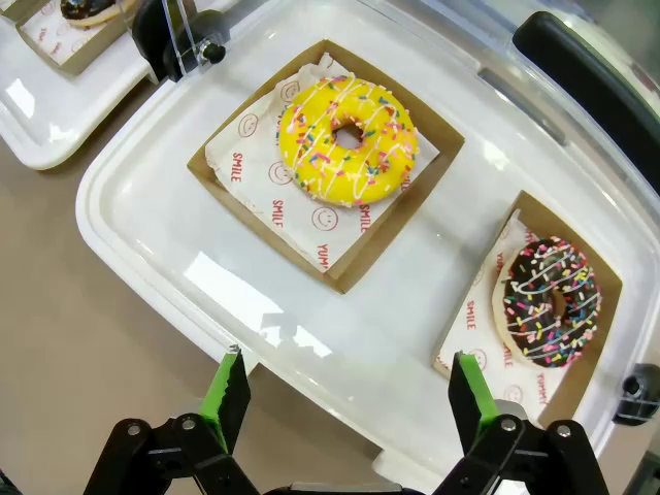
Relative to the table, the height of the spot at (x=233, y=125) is 29mm.
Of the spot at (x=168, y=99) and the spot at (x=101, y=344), the spot at (x=168, y=99) is higher.
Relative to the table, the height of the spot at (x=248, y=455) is 0mm.
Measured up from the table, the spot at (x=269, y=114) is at 16mm.
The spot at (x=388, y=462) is 26mm above the table.
